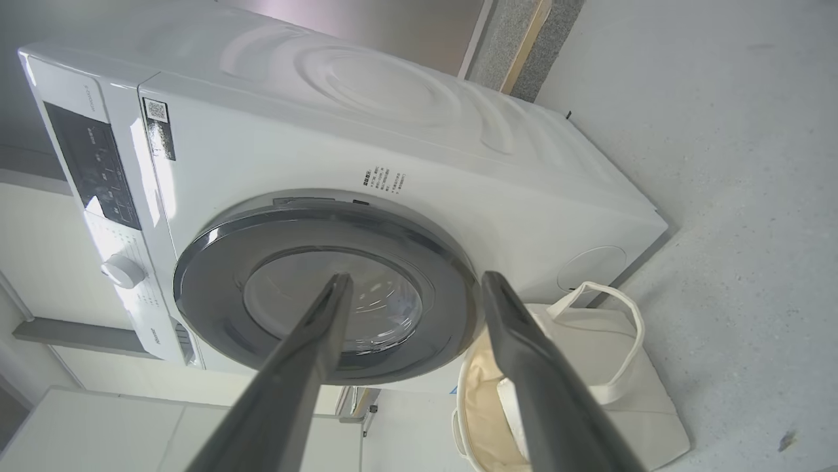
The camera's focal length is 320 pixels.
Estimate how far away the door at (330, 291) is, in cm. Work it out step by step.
Real size ~ 42.9 cm
Edges: (180, 261), (475, 320)
Size in pixels = sqrt((475 - 180)**2 + (320 - 261)**2) = 301 px
Distance from the camera = focal length * real size / size in pixels = 320 * 42.9 / 301 = 45.6 cm
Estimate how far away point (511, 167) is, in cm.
43.9
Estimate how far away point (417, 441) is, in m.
1.409
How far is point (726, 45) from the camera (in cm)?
45.8
